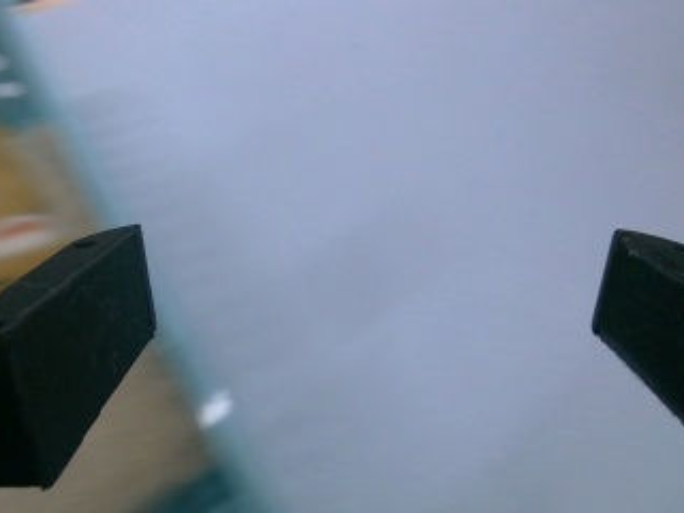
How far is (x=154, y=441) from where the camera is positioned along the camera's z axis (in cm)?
17.9

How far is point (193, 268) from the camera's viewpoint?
0.22 metres

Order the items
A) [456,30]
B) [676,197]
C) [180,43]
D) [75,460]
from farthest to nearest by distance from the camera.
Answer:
[456,30] > [180,43] > [676,197] > [75,460]

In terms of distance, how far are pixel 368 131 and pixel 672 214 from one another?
0.18 meters

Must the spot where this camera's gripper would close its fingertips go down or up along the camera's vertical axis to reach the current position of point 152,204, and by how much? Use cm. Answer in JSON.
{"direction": "up", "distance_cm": 2.8}

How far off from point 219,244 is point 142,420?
8.4 centimetres

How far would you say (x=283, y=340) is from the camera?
0.676 feet

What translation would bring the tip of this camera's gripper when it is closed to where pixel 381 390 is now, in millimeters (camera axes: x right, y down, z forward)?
(7, 56, 89)

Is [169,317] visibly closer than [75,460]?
No

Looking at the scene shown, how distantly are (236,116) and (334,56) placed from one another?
8.0 cm

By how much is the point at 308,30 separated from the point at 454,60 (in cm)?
9.8

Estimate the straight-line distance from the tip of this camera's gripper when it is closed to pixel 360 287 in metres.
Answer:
0.11

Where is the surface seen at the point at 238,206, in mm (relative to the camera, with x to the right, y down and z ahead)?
(-53, -26, 237)

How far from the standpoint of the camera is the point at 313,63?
29.3 cm

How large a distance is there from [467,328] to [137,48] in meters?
0.25

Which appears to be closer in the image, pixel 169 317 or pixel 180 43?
pixel 169 317

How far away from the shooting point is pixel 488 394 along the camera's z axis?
204mm

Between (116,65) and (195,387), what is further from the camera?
(116,65)

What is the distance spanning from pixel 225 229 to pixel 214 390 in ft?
0.26

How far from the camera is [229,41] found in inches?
11.61

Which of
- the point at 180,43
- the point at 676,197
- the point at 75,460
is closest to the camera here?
the point at 75,460

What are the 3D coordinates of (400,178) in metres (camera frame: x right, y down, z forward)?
(0.032, -0.043, 0.256)

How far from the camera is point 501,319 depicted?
22.2cm

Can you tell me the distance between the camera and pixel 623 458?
19.6cm

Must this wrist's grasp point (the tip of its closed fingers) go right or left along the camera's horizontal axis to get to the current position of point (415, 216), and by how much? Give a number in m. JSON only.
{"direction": "right", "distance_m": 0.028}

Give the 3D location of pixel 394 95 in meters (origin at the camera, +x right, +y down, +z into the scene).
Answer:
(0.032, -0.099, 0.286)

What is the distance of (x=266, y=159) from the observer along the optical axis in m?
0.25
